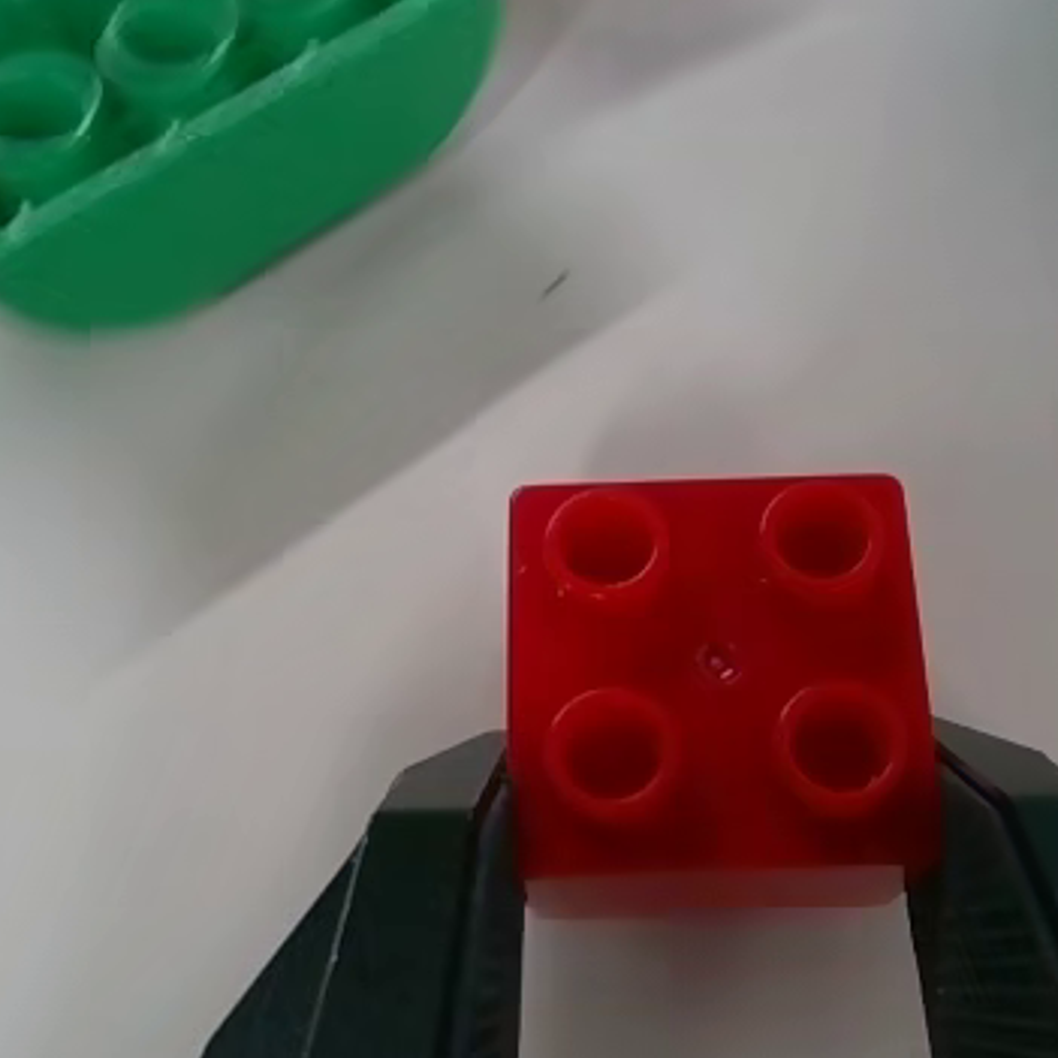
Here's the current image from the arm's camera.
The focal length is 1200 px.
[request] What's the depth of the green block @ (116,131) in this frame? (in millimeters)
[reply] I'd say 116 millimeters.
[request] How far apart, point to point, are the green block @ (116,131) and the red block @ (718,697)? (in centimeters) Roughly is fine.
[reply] Straight line: 8 centimeters.
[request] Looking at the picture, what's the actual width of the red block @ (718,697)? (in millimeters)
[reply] 30 millimeters, roughly.
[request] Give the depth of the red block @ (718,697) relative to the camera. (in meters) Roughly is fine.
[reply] Depth: 0.09 meters.
